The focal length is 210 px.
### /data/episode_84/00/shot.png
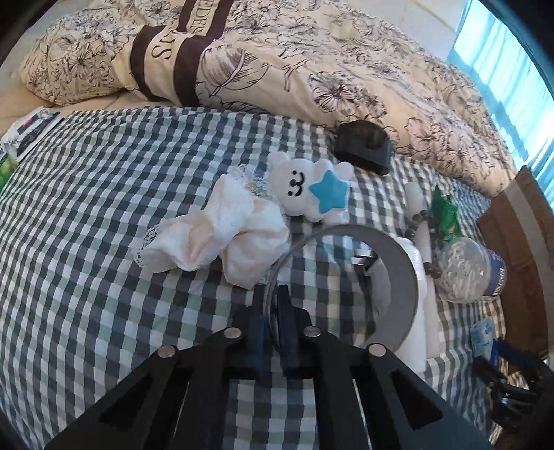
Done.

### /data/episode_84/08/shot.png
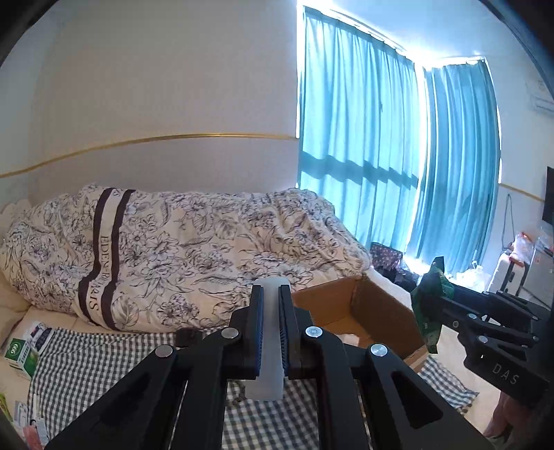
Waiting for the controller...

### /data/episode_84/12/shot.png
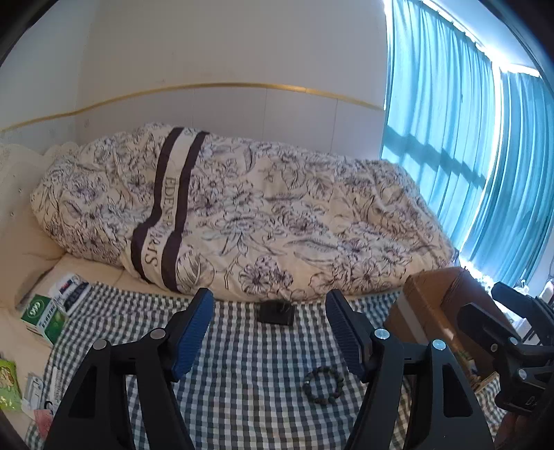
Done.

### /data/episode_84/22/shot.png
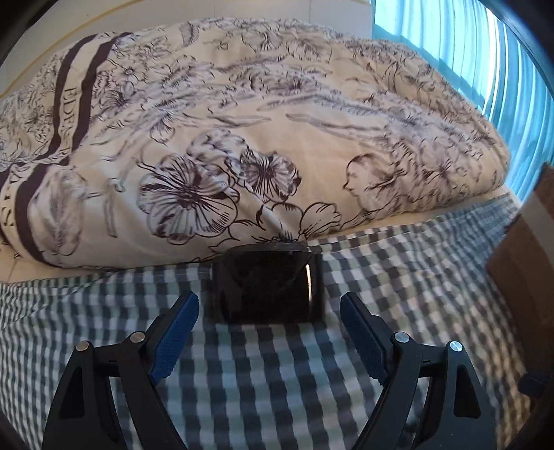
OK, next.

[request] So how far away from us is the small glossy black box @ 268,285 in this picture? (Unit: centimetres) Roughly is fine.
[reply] 12 cm
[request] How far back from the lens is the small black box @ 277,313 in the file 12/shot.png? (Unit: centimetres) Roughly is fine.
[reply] 42 cm
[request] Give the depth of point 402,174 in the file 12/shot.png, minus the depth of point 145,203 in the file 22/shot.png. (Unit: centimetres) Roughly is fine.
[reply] 60 cm
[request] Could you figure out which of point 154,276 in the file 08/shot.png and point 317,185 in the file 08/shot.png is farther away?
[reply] Point 317,185 in the file 08/shot.png
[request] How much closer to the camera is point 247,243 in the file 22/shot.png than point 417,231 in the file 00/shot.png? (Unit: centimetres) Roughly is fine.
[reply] 4 cm
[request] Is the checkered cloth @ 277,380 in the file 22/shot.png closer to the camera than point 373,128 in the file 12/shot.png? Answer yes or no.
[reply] Yes
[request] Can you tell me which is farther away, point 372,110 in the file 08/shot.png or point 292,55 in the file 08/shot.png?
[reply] Point 372,110 in the file 08/shot.png
